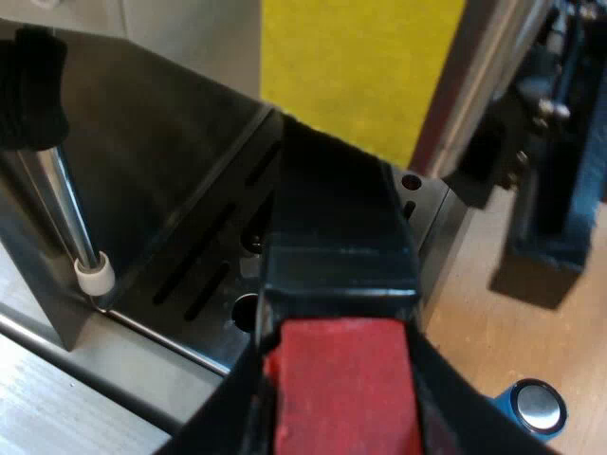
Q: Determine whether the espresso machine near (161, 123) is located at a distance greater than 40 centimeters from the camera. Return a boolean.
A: False
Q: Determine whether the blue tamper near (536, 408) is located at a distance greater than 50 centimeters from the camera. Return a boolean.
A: False
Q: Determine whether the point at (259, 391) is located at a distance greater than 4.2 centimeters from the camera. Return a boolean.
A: True
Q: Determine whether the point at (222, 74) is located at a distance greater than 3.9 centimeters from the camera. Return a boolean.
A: True
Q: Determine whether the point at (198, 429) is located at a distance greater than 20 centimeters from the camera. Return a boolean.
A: False
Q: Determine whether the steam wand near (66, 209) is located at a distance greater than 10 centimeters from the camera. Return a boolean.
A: True
